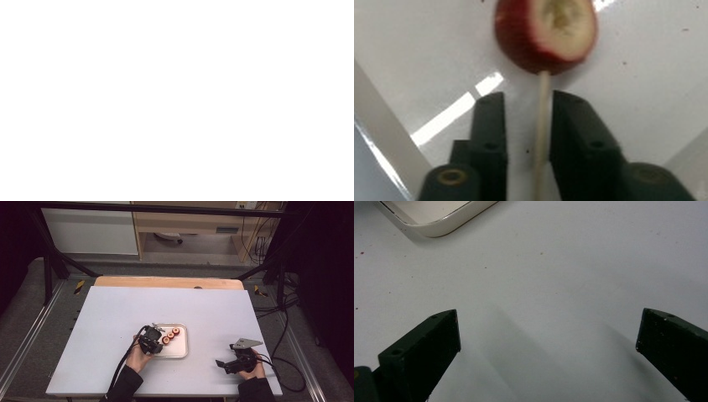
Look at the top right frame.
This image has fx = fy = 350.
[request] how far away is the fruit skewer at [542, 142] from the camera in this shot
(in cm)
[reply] 11.6 cm.
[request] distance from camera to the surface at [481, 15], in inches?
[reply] 4.9 in.
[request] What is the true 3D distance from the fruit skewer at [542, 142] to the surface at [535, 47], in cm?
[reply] 3.1 cm.
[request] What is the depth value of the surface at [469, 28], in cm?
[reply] 12.2 cm.
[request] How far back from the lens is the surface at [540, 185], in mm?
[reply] 113 mm.
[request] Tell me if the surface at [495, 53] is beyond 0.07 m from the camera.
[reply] Yes.
